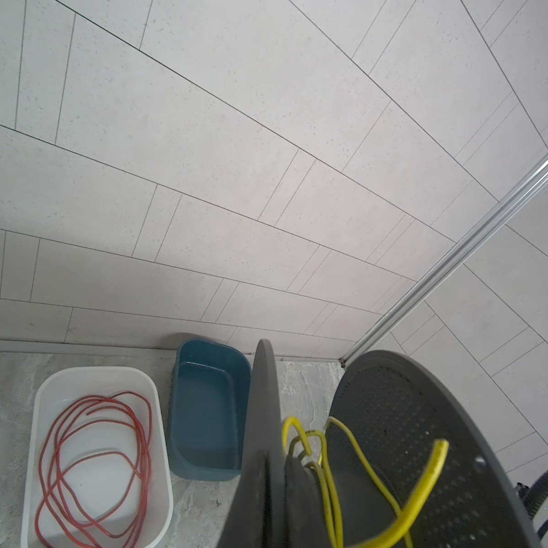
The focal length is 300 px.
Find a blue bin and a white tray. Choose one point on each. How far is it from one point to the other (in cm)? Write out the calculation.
Blue bin: at (213, 370), depth ≈ 67.8 cm
White tray: at (97, 478), depth ≈ 43.8 cm
Difference in the image plane ≈ 15.1 cm
Depth difference = 67.8 - 43.8 = 24.0 cm
Distance = √(difference in the image plane² + depth difference²) = √(15.1² + 24.0²) = 28.4 cm
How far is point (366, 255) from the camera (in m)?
0.707
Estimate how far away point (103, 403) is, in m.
0.506
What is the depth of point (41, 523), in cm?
37.7
